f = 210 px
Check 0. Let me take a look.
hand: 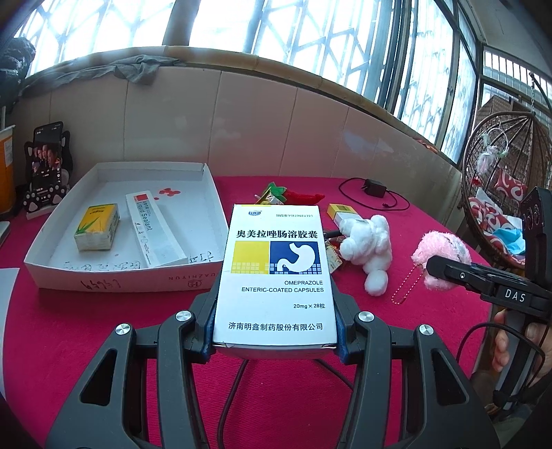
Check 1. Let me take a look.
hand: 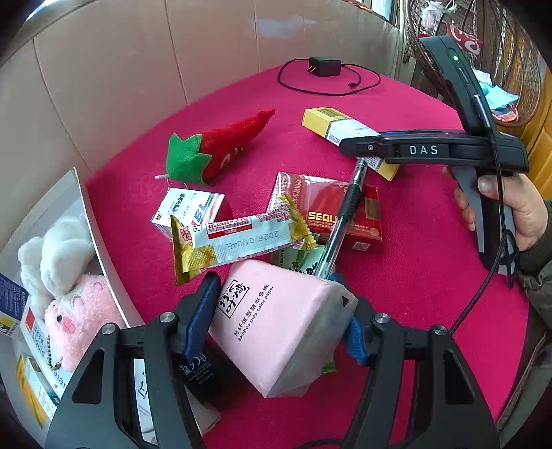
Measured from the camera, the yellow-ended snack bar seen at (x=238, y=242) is 3.9 inches away.
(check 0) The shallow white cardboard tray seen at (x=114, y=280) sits 6.0 inches from the camera.
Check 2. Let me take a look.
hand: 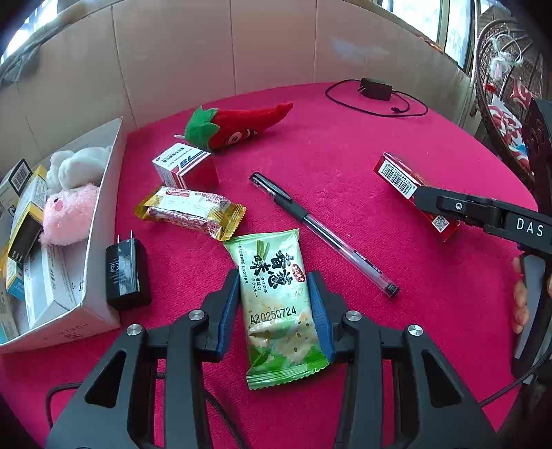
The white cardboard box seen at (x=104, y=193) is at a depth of 5.3 inches.
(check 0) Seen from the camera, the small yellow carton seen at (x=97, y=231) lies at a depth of 7.4 inches.
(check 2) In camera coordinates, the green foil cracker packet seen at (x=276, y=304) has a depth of 4.2 inches.
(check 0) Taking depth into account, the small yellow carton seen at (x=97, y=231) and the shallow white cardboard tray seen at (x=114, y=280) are 3.2 inches apart.
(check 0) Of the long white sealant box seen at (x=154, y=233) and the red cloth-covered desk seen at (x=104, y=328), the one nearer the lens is the red cloth-covered desk.
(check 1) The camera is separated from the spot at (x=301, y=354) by 2.6 inches.
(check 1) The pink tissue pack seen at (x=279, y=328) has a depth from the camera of 2.8 inches.
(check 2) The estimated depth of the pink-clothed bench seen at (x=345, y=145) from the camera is 9.1 inches.
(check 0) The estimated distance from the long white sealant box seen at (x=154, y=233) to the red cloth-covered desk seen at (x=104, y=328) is 4.8 inches.
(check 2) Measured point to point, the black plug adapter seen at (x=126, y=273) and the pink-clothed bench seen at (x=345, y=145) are 9.9 inches apart.
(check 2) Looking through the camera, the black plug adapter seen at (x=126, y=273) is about 4.3 inches away.
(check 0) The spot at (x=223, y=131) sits 17.3 inches from the camera.
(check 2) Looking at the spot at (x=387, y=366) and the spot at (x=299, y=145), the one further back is the spot at (x=299, y=145).
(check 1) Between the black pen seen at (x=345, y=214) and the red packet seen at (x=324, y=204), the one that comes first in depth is the black pen.
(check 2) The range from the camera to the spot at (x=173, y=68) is 9.9 inches.
